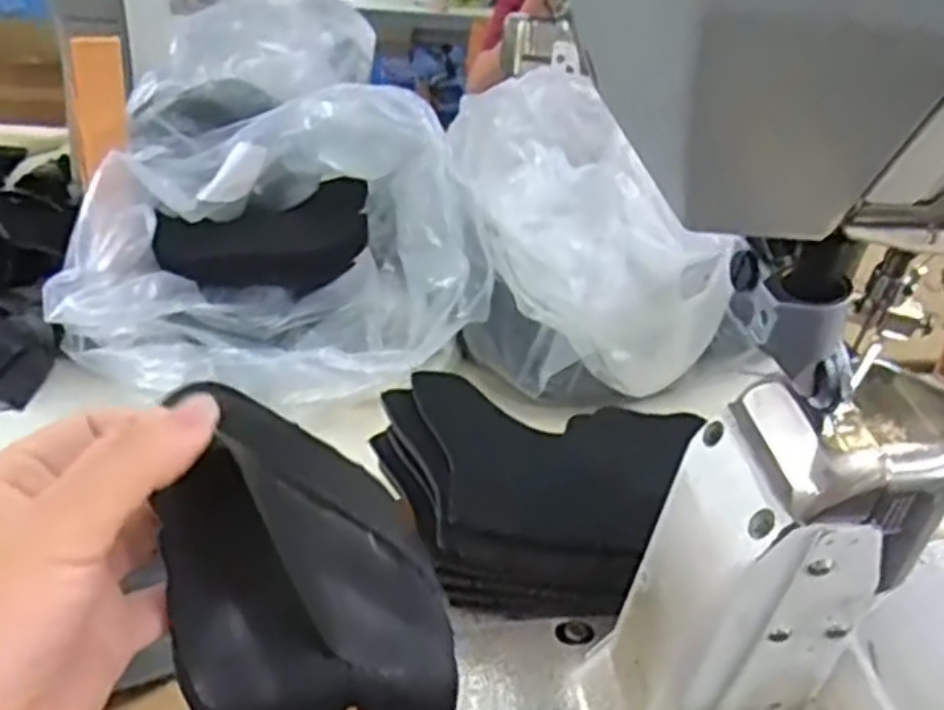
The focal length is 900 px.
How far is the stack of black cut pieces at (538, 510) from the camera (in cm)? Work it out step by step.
Edge pixels: (369, 441), (691, 441)
Physical size ≈ 15.0 cm
Size in the image = 691 - 369 = 322 px
Distance = focal length × physical size / size in the image = 900 × 15.0 / 322 = 41.9 cm
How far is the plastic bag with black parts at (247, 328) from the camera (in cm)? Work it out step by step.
Edge pixels: (45, 283), (492, 283)
Physical size ≈ 27.9 cm
Size in the image = 492 - 45 = 447 px
Distance = focal length × physical size / size in the image = 900 × 27.9 / 447 = 56.2 cm
